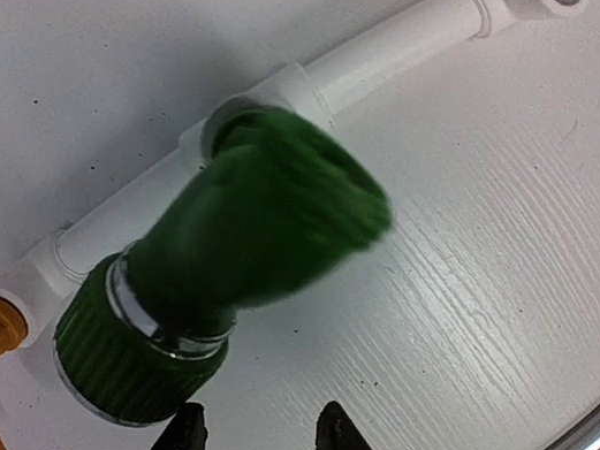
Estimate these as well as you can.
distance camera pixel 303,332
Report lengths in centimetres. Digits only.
19.3
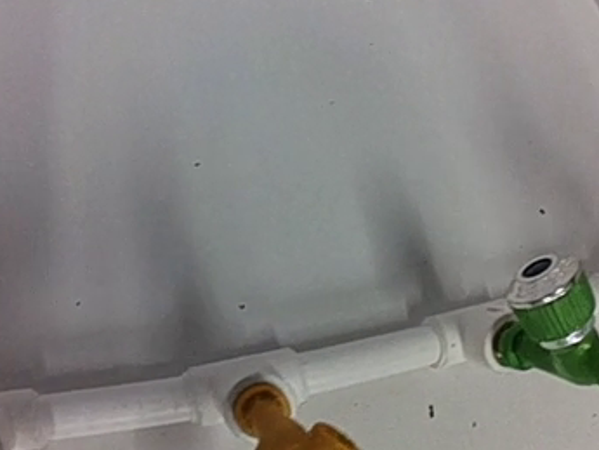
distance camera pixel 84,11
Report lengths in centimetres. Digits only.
40.5
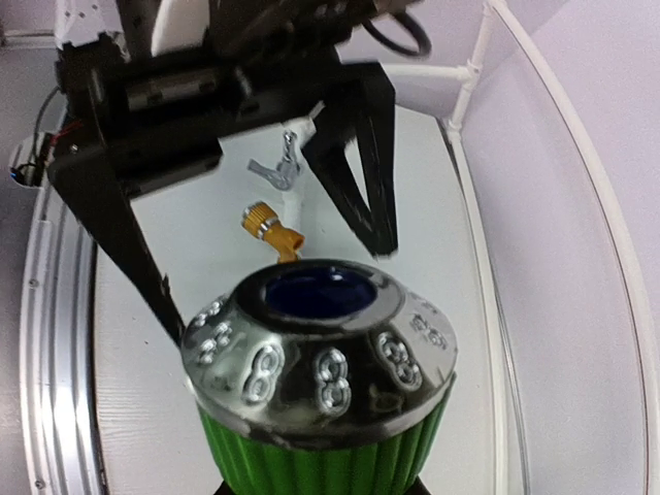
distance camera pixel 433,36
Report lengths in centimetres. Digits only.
65.1
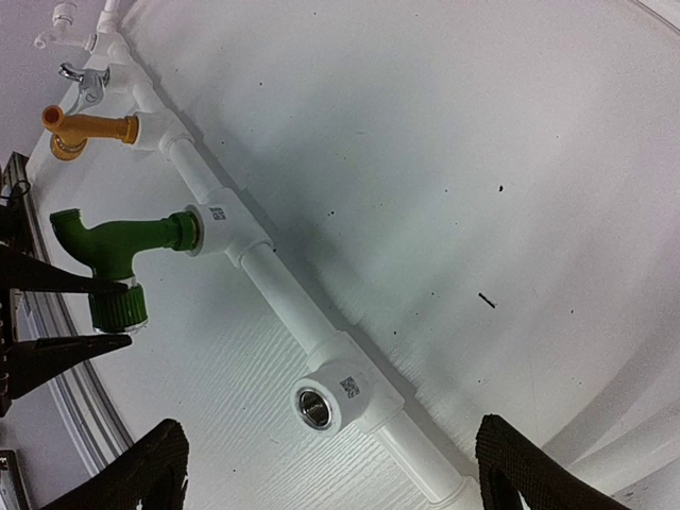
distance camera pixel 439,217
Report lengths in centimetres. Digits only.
24.2
